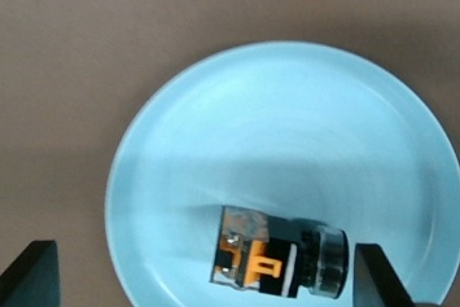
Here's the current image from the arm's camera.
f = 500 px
**Looking at this wrist-camera photo, should the end effector go up or down to be pointed right at the pale blue round plate at (207, 153)?**
up

**Distance of the orange switch at (279, 254) from the gripper fingertips?**
0.090 metres

**What forward advance puts the fingertips level with the pale blue round plate at (207, 153)?**
0.109 metres

